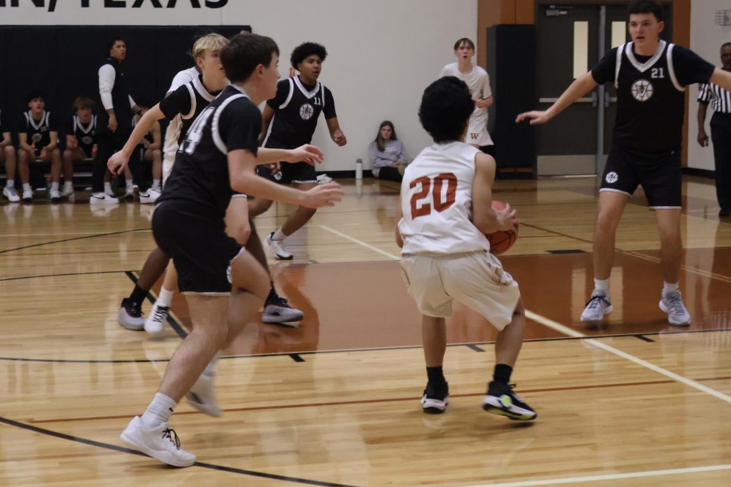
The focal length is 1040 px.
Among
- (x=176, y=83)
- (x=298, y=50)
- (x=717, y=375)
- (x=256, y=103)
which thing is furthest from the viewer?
(x=298, y=50)

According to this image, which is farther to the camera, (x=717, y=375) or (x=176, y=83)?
(x=176, y=83)

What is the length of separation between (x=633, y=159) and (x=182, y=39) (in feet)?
32.5

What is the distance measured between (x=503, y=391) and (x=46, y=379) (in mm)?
2228

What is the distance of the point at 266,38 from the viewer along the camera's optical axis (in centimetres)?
393

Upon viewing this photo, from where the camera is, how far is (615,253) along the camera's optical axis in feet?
27.7

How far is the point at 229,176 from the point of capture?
3762mm

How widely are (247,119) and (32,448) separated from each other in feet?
4.91

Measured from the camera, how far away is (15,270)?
8.03 meters

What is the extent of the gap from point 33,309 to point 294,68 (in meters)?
2.72

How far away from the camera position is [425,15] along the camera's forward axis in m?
15.7

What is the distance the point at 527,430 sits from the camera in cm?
413

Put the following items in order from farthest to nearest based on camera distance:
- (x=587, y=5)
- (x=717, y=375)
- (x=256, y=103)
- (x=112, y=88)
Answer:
(x=587, y=5), (x=112, y=88), (x=717, y=375), (x=256, y=103)

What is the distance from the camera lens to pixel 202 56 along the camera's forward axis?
5.50 metres

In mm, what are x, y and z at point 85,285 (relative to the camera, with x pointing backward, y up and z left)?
(-7411, -299, 1994)

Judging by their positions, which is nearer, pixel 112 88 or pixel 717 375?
pixel 717 375

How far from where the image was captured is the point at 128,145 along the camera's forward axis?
195 inches

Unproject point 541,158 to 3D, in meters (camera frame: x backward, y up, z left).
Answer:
(-15.73, 1.29, -2.66)

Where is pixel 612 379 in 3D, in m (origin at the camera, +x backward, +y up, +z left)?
(-4.82, -0.63, -1.15)

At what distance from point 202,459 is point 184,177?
3.39ft

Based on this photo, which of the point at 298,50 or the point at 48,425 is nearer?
the point at 48,425

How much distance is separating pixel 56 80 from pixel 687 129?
938 cm

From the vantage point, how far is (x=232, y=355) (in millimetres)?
5335
